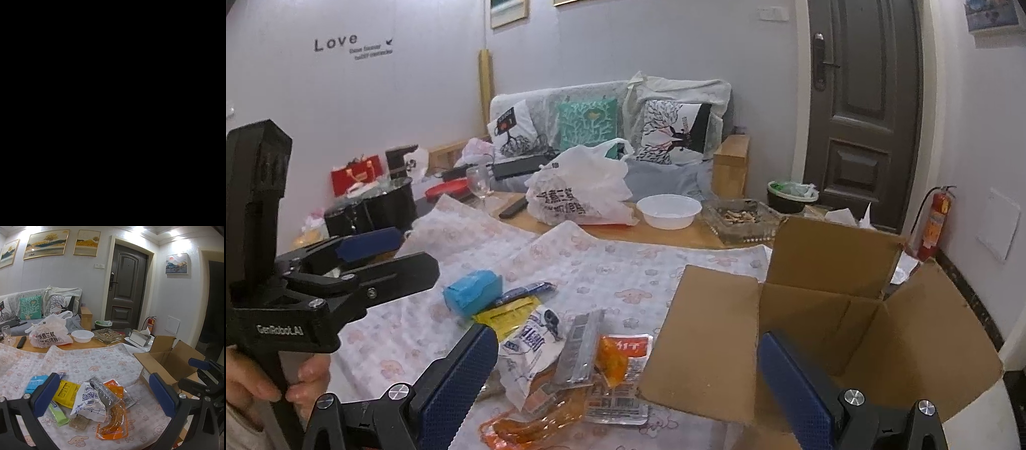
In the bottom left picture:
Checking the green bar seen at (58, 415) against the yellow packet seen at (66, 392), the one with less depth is the green bar.
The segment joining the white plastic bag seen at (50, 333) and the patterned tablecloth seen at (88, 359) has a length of nine inches.
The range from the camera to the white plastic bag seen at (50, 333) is seventeen inches.
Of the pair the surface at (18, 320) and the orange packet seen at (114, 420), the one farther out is the surface at (18, 320).
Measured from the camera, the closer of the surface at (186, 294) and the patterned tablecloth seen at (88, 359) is the patterned tablecloth seen at (88, 359).
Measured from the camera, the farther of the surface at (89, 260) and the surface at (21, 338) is the surface at (89, 260).
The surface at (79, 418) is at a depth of eight inches.
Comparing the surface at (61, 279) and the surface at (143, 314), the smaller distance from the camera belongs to the surface at (61, 279).
